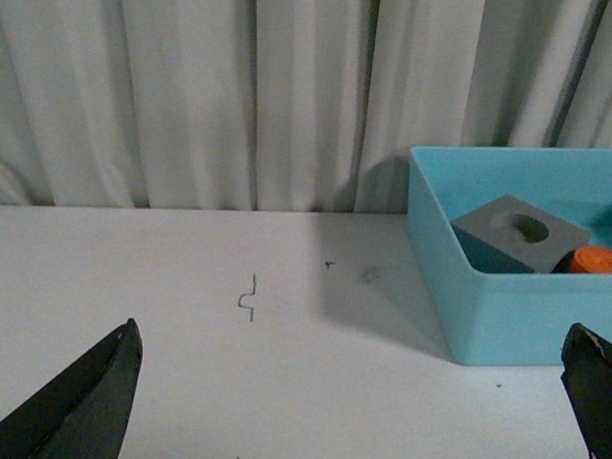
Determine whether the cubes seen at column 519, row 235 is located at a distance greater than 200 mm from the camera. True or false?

true

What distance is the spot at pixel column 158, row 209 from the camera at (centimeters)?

It's 64.3 cm away.

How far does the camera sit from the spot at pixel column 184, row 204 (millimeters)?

It's roughly 639 mm from the lens.

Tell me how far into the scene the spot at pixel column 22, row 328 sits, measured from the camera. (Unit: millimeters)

The depth is 470 mm.

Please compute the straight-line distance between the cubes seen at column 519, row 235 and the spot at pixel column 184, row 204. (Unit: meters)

Approximately 0.384 m.

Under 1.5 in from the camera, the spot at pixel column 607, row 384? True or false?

false

